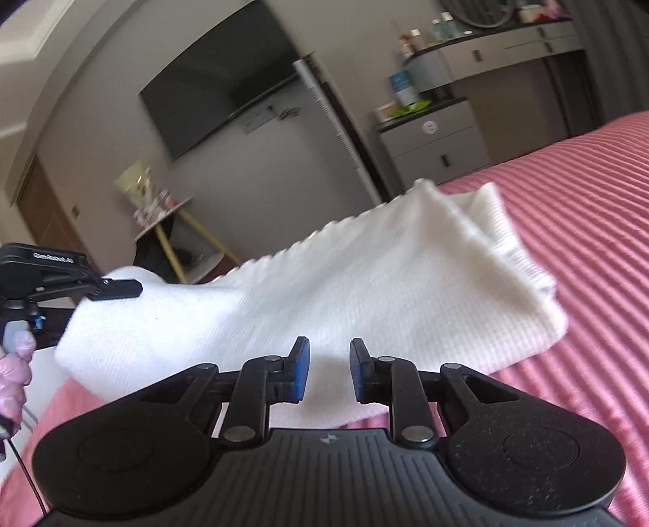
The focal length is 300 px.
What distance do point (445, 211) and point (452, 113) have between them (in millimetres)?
1028

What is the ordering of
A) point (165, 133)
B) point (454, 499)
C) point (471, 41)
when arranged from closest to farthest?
point (454, 499)
point (471, 41)
point (165, 133)

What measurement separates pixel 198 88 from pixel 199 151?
403 mm

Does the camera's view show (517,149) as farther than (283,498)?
Yes

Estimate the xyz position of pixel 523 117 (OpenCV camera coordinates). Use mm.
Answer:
(1054, -852, 1229)

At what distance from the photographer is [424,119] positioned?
1.029 m

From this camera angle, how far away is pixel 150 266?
5.639 ft

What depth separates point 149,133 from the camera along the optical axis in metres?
1.556

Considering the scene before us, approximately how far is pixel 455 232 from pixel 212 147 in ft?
5.764

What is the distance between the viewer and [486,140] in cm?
134.9

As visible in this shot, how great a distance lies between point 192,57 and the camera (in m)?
1.248

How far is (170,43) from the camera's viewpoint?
1233 millimetres

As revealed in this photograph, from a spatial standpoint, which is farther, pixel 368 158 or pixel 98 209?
pixel 98 209

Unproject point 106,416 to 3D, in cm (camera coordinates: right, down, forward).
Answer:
(-5.2, 3.3, 5.2)

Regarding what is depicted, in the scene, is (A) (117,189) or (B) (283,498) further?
(A) (117,189)

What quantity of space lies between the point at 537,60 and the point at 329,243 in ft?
5.651

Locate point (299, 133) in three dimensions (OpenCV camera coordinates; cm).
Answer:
(-15.6, -77.1, 153.4)

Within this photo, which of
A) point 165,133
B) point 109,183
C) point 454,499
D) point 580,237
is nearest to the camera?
point 454,499

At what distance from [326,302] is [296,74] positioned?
1493 mm

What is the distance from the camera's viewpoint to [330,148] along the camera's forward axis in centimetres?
156.0

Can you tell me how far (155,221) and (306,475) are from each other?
179.8 centimetres

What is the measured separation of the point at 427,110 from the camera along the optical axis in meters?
1.044

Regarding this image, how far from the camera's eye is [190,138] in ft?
4.943
